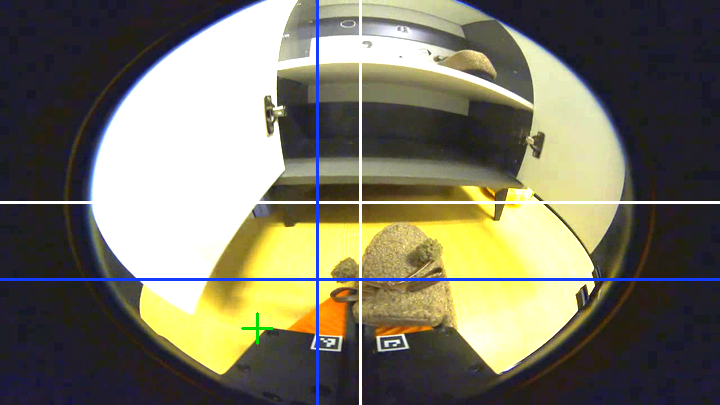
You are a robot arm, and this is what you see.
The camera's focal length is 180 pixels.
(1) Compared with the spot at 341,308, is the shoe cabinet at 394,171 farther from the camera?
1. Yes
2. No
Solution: 1
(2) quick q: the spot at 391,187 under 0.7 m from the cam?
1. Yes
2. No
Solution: 1
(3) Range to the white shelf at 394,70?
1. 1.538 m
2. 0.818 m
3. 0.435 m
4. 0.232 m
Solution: 4
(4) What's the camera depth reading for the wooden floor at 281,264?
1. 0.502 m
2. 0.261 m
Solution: 2
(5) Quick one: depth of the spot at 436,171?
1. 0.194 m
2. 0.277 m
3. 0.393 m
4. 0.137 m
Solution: 2
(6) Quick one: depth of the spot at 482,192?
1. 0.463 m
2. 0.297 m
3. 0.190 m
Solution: 1
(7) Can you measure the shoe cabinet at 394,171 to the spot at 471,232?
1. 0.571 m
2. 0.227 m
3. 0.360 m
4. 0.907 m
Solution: 2
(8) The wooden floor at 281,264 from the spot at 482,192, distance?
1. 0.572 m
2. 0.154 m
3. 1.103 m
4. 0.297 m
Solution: 1
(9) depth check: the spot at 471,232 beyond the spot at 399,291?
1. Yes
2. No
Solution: 1
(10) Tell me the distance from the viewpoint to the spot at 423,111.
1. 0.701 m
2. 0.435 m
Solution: 2
